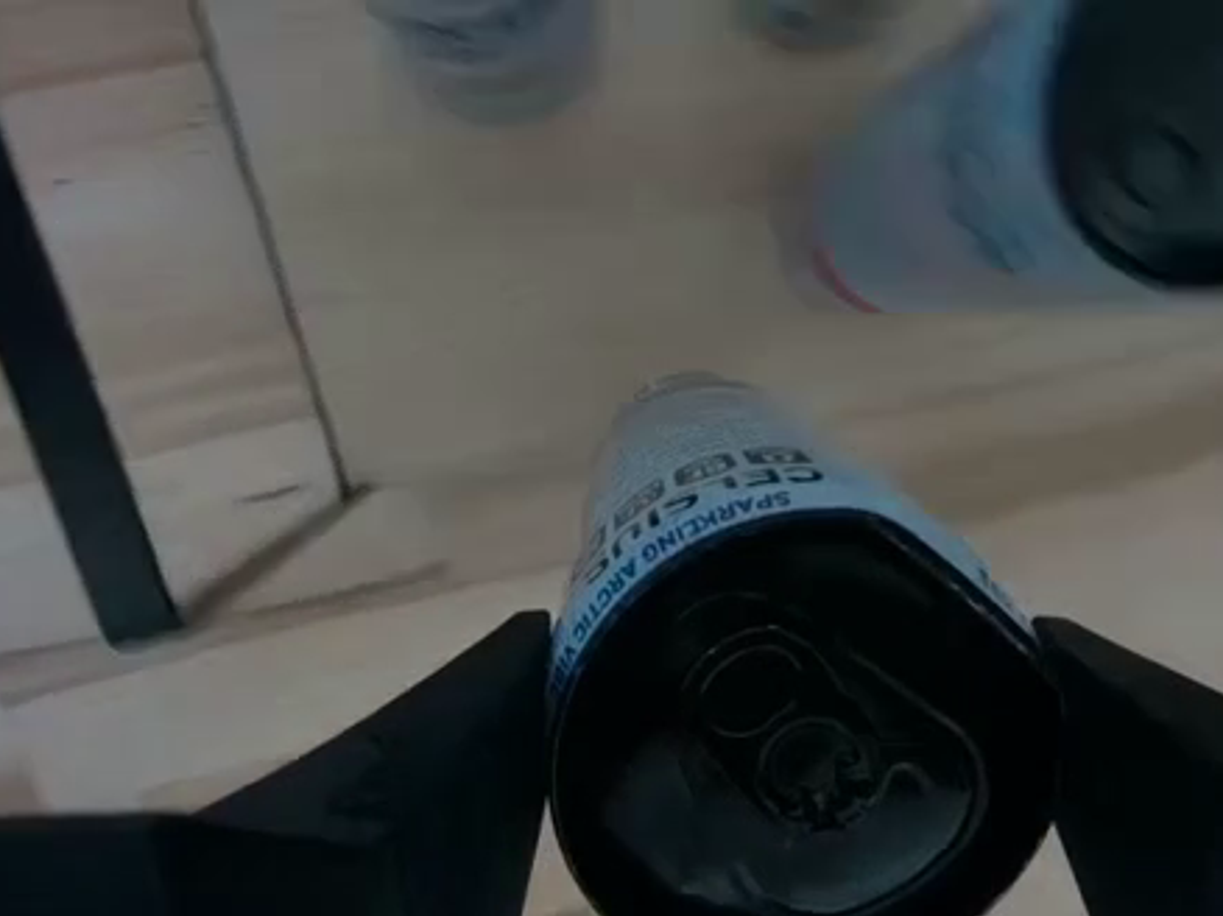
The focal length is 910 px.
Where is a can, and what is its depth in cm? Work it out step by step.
Location: (808, 699)
Edge pixels: (553, 640), (1058, 764)
Size in the image = sqrt((1058 - 553)**2 + (764 - 640)**2) = 520 px
Physical size ~ 5.5 cm
Distance = focal length * physical size / size in the image = 910 * 5.5 / 520 = 9.6 cm
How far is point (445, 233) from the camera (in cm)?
25.8
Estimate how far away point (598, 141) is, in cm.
26.1
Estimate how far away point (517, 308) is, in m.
0.265
